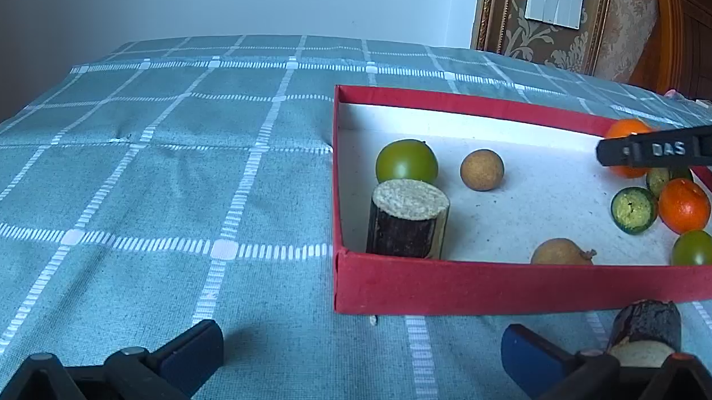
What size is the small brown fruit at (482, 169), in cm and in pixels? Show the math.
Actual span ~ 2.5 cm
Opposite edges: (482, 149), (482, 190)
Span in pixels = 190 - 149 = 41 px
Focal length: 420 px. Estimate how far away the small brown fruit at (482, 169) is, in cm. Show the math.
Depth = focal length * actual span / span in pixels = 420 * 2.5 / 41 = 25.6 cm
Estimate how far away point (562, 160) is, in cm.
30.6
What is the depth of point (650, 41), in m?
0.933
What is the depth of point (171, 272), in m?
0.180
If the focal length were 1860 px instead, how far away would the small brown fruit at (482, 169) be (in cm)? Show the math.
Depth = focal length * actual span / span in pixels = 1860 * 2.5 / 41 = 113.4 cm
